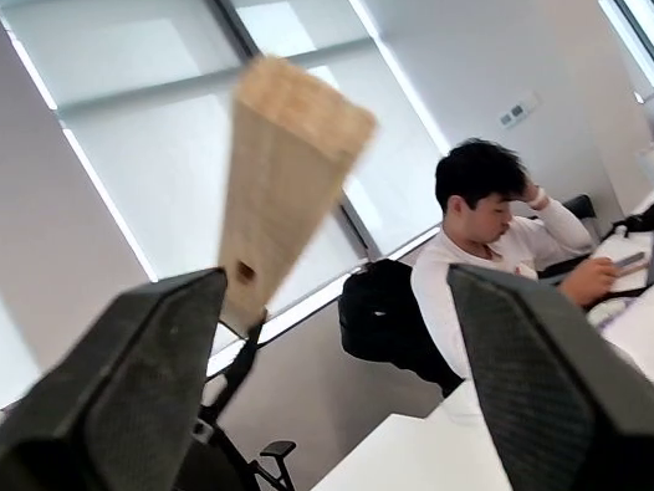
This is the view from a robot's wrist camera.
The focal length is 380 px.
Range to pixel (509, 450) (centimeters)? Round it. Tell me briefly.
Roughly 7 centimeters.

Range to pixel (15, 446) (centimeters)? Round it. Tell me briefly.
Roughly 5 centimeters.

Range to pixel (439, 291) (centimeters)? Round it. Tell me briefly.
Roughly 92 centimeters.

Range to pixel (129, 435) (centimeters)? Round it. Tell me briefly.
Roughly 6 centimeters.

